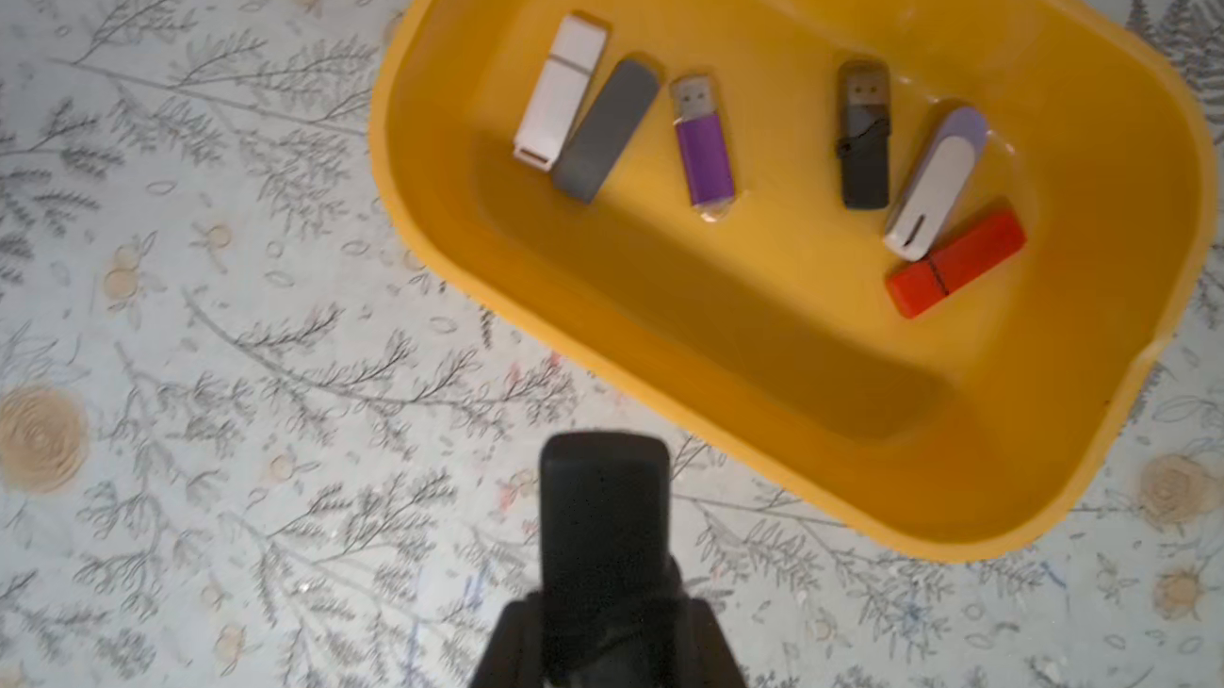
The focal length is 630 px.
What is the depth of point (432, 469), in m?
0.256
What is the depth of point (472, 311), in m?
0.257
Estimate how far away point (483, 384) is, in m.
0.257
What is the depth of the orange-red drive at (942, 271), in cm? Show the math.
True size ≈ 5.8 cm
Edges: (894, 301), (1020, 224)
Size in the image = √((1020 - 894)² + (301 - 224)²) = 148 px
Depth = focal length · true size / size in the image = 630 · 5.8 / 148 = 24.7 cm
